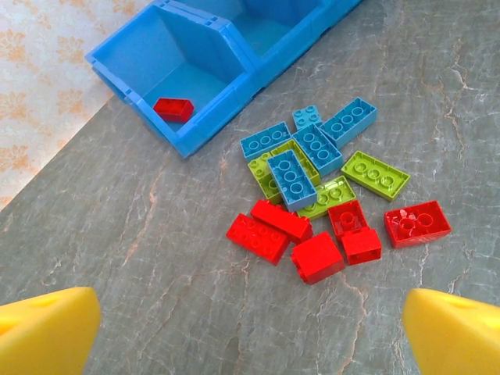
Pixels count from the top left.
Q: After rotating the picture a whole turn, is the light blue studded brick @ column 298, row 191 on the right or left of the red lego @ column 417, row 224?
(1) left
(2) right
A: 1
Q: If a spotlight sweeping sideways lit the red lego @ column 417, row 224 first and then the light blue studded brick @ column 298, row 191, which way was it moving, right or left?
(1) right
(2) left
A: 2
